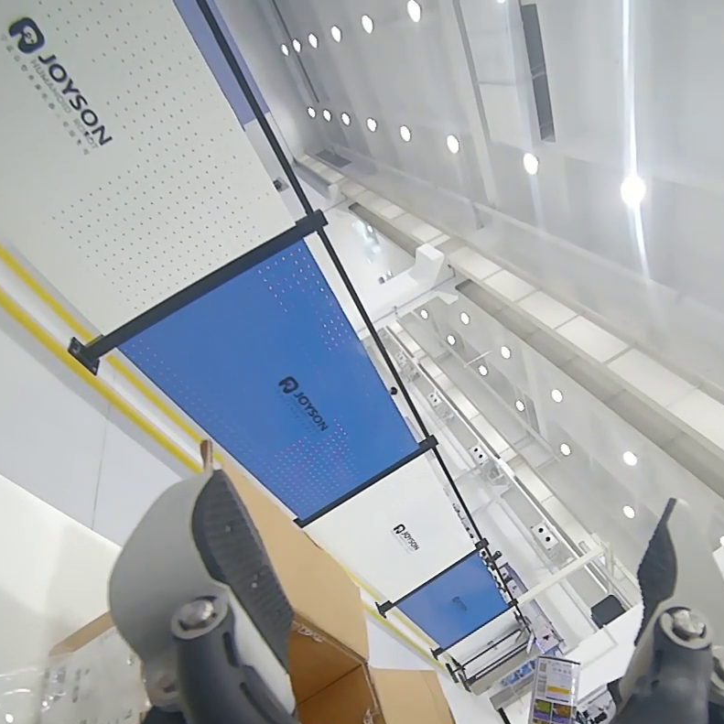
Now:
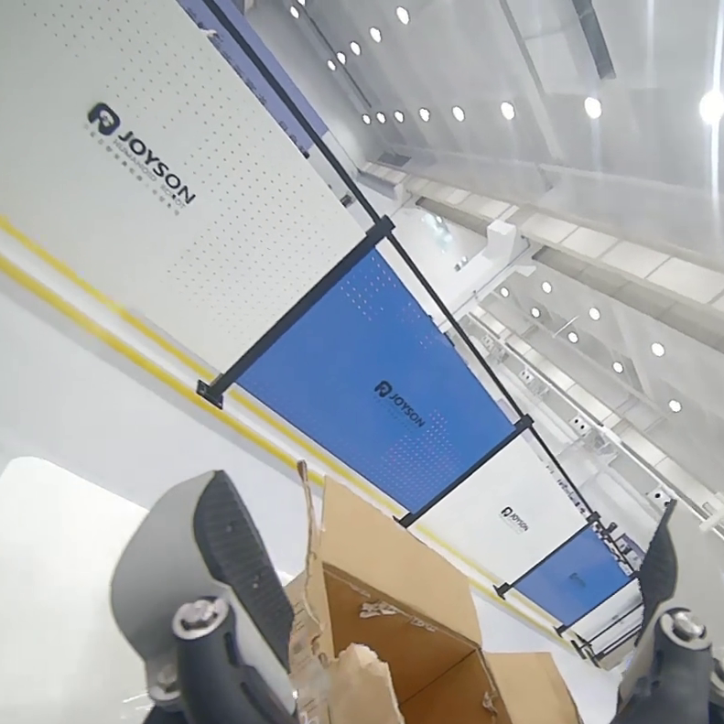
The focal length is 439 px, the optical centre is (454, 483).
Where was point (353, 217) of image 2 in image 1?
[285, 203]
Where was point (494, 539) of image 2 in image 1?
[383, 555]
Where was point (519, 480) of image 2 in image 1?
[415, 499]
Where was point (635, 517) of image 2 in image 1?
[518, 548]
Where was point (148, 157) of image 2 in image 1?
[67, 87]
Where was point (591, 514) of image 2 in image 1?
[480, 540]
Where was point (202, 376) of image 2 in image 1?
[78, 334]
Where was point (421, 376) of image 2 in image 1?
[332, 380]
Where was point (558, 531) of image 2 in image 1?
[447, 554]
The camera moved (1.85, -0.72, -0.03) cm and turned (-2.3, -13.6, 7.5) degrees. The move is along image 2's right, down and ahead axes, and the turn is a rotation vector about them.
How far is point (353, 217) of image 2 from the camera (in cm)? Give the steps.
Same point in image 1: (285, 203)
Lens distortion: too large to triangulate
Depth by eye ≈ 184.9 cm
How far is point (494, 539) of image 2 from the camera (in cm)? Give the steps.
Same point in image 1: (383, 555)
Lens distortion: small
Corrected for the turn = (383, 555) rotated by (2.3, 13.6, -7.5) degrees = (496, 538)
Shift in x = 496 - 494 = 2 px, too small to triangulate
Depth by eye ≈ 344.3 cm
